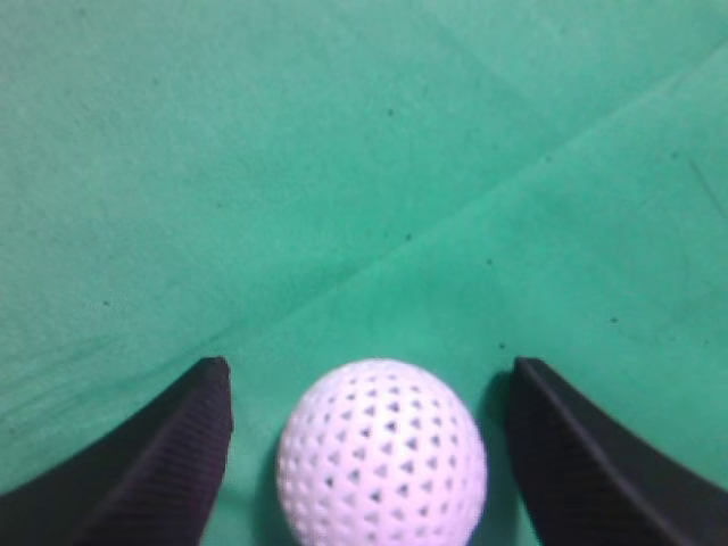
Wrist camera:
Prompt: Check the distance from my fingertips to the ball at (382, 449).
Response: Looks like 0.031m.

